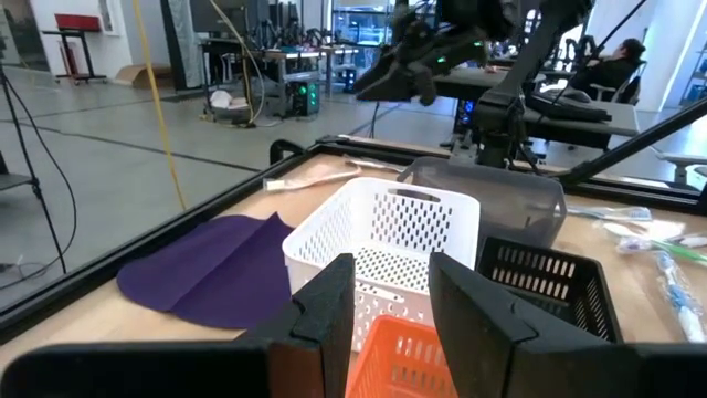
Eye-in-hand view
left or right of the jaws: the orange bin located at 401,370 Right.
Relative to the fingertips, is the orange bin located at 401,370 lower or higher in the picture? Lower.
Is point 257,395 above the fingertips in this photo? No.
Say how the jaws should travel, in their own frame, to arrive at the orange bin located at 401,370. 0.9 inches to the right, then 5.8 inches down, then 4.1 inches forward.
